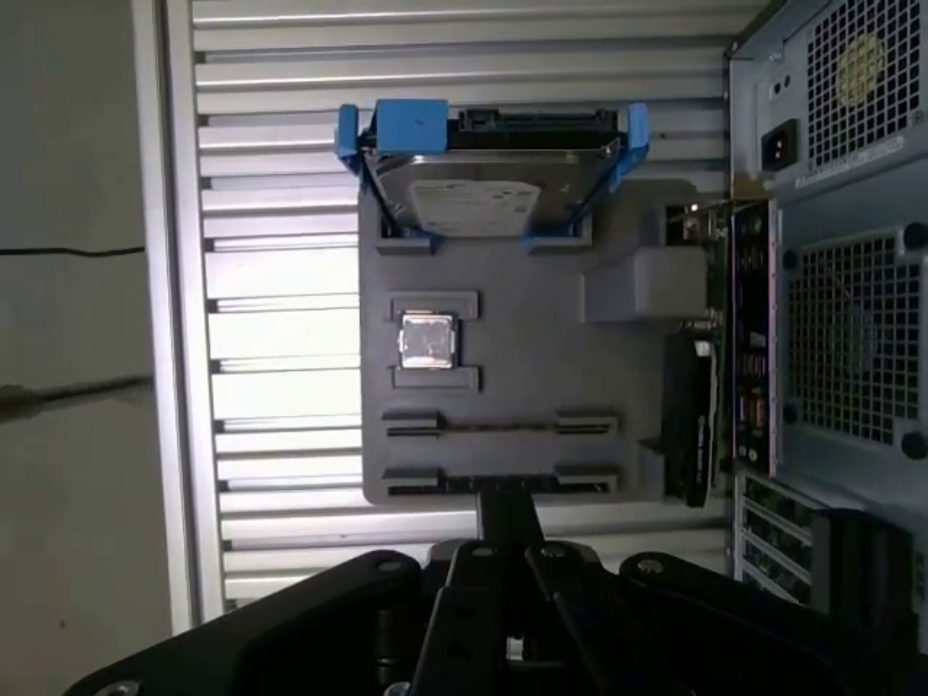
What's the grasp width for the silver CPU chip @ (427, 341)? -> Just about 0.034 meters.
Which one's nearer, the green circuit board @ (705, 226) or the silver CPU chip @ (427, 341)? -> Closer: the green circuit board
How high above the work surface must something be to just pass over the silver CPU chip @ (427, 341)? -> Its top is 0.016 meters up.
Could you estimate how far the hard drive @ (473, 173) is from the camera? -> Roughly 0.233 meters from the viewpoint.
